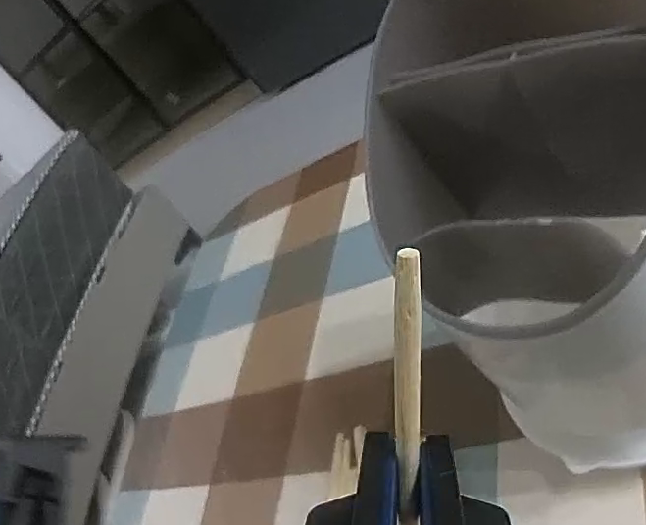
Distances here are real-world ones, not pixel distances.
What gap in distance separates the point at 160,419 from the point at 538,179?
34.0 centimetres

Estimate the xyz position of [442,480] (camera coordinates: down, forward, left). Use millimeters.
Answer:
(38, 100, -20)

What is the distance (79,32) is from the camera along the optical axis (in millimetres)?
1877

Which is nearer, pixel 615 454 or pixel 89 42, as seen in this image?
pixel 615 454

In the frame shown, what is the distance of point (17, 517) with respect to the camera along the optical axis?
0.517 feet

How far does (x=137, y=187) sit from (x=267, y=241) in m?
1.788

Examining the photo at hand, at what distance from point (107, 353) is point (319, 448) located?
0.756 meters

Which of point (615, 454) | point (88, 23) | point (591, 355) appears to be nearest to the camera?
point (591, 355)

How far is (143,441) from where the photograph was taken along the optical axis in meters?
0.427

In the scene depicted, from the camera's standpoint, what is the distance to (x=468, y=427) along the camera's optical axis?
0.880 feet

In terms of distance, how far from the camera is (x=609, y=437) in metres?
0.190

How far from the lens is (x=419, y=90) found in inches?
7.66

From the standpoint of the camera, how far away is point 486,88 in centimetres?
17.8

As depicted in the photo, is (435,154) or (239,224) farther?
(239,224)

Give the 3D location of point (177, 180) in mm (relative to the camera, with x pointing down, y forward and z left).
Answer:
(-267, 1915, 473)

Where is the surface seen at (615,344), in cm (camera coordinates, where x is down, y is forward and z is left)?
(2.2, 14.8, -7.8)

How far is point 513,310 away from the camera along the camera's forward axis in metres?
0.176

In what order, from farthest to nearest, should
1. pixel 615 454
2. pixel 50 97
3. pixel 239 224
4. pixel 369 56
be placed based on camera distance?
pixel 50 97
pixel 369 56
pixel 239 224
pixel 615 454

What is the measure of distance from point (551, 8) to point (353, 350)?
22.9 cm

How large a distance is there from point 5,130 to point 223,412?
7.649 ft

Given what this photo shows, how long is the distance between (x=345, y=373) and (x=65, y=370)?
2.322 feet

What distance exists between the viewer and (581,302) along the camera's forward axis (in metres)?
0.155

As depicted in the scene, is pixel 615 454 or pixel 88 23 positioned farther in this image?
pixel 88 23
